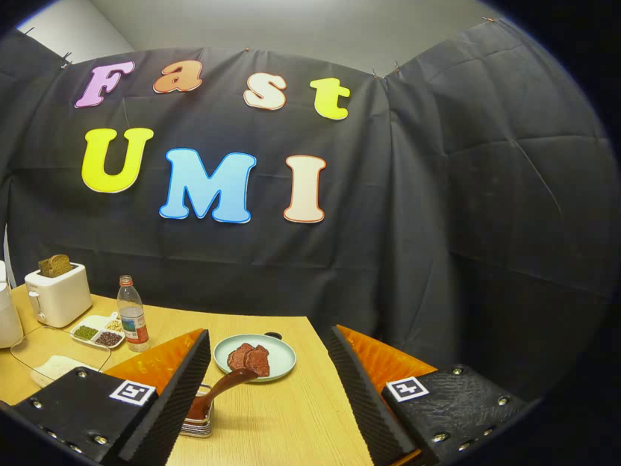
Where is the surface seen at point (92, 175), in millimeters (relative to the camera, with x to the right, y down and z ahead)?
(-901, -285, 662)

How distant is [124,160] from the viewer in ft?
2.382

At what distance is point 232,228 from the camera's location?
3.017ft

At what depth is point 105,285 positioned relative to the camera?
72.7cm

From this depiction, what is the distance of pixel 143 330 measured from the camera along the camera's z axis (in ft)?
1.406

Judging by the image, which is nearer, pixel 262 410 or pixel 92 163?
pixel 262 410

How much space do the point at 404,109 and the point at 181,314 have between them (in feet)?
4.487

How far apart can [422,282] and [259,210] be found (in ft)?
2.303

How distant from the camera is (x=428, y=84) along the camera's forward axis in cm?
77.5

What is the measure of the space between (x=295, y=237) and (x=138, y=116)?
0.942 m

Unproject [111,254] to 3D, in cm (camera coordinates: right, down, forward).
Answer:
(-81.9, 10.8, 73.7)

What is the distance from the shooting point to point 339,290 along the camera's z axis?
993 mm

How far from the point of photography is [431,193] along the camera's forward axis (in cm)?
81.2

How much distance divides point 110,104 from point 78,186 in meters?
0.471

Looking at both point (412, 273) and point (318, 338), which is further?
point (412, 273)

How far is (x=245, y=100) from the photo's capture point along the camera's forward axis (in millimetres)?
906

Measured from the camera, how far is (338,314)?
0.960m

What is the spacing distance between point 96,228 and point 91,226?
0.101 feet

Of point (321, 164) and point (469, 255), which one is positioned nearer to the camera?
point (469, 255)

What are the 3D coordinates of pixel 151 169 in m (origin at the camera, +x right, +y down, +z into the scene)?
(-0.635, -0.302, 0.784)

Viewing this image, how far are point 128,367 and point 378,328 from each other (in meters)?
0.927
